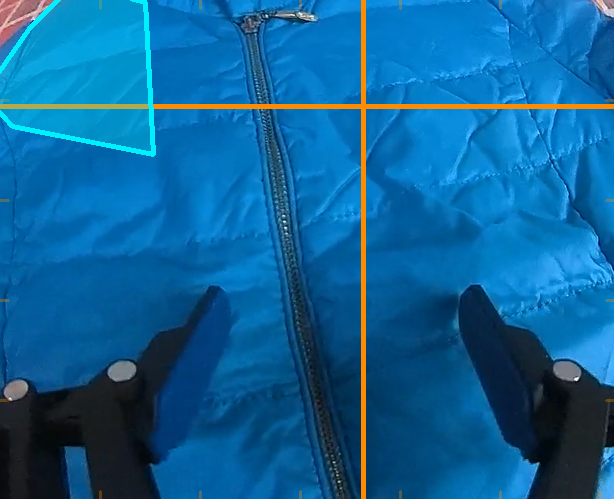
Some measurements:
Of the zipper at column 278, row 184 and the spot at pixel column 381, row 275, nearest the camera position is the spot at pixel column 381, row 275.
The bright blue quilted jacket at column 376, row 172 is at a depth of 156 mm.
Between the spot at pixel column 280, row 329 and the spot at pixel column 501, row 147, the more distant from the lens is the spot at pixel column 501, row 147.
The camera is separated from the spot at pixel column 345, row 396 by 121 mm.
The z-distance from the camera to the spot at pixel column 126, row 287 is 138 mm.
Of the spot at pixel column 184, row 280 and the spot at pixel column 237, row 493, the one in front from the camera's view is the spot at pixel column 237, row 493.
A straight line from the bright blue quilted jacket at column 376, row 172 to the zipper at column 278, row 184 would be 40 mm long.
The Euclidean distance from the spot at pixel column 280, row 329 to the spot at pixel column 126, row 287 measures 60 mm.
